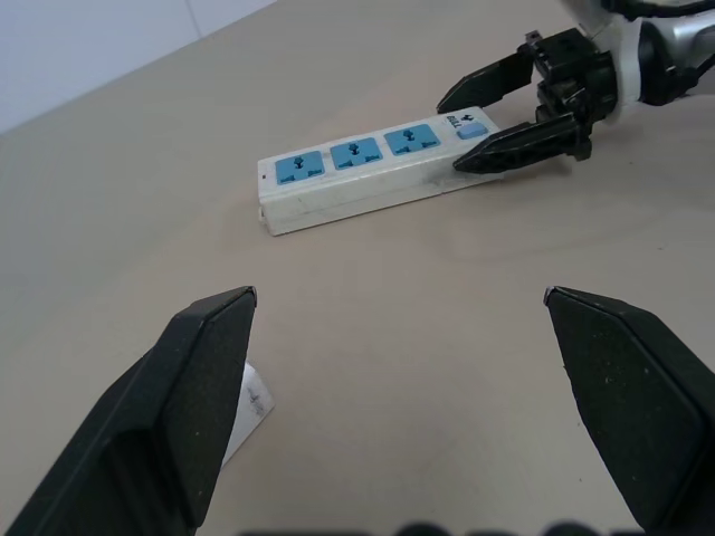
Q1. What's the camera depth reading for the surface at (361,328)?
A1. 0.247 metres

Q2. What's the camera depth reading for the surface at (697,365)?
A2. 0.065 metres

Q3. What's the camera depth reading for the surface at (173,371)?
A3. 0.064 metres

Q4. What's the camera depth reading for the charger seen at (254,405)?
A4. 0.217 metres

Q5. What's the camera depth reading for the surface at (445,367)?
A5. 0.219 metres

